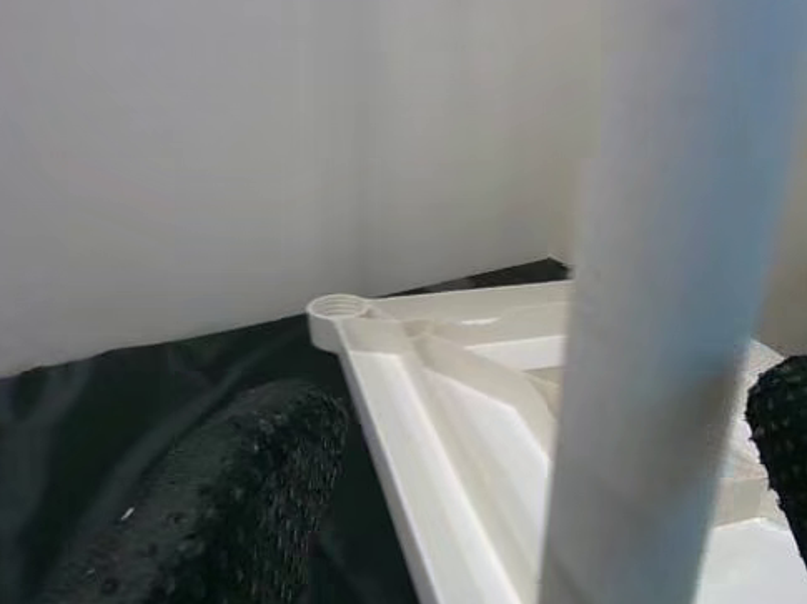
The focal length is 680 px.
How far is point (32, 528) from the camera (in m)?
0.393
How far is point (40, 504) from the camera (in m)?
0.410
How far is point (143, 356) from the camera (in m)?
0.580
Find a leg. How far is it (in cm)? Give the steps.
Pixel: (661, 328)
Opposite edges: (568, 333), (745, 351)
Size in the image = √((745 - 568)² + (351 - 333)²) = 178 px
Physical size ≈ 2.7 cm
Depth = focal length × physical size / size in the image = 680 × 2.7 / 178 = 10.3 cm
